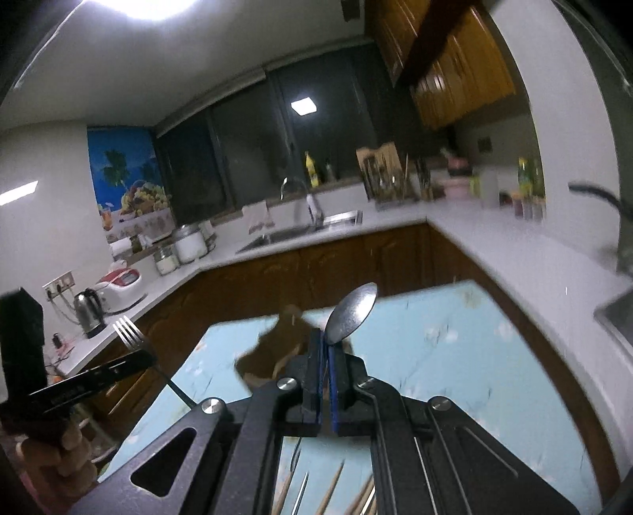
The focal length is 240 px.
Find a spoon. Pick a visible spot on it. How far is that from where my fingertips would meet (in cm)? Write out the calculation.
Where the fingertips would meet: pixel (323, 339), depth ≈ 12.9 cm
Spoon: pixel (349, 312), depth ≈ 11.5 cm
Ahead = object depth - fingertip depth = 11.5 - 12.9 = -1.4 cm
Right of the fingertips ≈ 1.2 cm
Down from the fingertips ≈ -1.7 cm
Total distance = sqrt(ahead^2 + right^2 + down^2) = sqrt((-1.4)^2 + 1.2^2 + (-1.7)^2) = 2.5 cm
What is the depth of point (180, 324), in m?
1.233
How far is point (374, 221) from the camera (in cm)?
128.0
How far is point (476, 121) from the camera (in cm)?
108.4
